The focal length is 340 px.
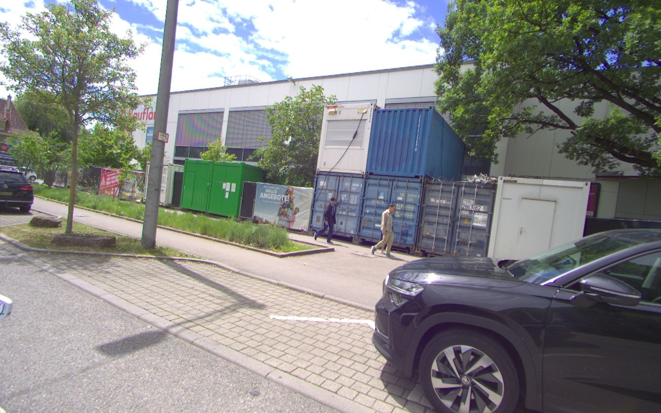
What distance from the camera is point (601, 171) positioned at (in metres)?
19.5

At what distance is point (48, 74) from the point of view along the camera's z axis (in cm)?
748

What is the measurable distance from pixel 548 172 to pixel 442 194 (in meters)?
12.8

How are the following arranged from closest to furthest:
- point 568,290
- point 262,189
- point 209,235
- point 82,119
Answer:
1. point 568,290
2. point 82,119
3. point 209,235
4. point 262,189

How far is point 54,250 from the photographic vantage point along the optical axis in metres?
6.78

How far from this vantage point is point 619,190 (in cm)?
1902

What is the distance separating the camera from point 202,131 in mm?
34054

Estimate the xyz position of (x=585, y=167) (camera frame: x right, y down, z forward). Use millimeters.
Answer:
(14848, -2716, 19879)

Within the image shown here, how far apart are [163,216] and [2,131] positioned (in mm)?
63793

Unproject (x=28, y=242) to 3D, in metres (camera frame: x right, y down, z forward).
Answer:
(-6.43, 0.54, 7.19)

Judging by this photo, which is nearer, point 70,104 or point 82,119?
point 70,104

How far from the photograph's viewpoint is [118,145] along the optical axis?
3355 cm

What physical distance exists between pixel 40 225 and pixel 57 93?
12.3ft

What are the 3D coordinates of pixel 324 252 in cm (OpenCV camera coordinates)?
(-22, 108, 1036)

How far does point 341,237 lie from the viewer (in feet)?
51.2

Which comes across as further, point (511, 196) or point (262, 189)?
point (262, 189)

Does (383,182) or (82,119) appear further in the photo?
(383,182)

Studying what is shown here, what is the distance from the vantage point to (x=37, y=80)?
7287 mm

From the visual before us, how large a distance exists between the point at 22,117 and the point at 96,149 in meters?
49.1

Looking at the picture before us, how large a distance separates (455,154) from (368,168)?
15.9ft

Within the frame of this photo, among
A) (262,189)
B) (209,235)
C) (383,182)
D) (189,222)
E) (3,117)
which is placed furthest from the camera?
(3,117)

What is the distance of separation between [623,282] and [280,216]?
1451 cm

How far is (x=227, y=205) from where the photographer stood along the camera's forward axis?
18049 millimetres
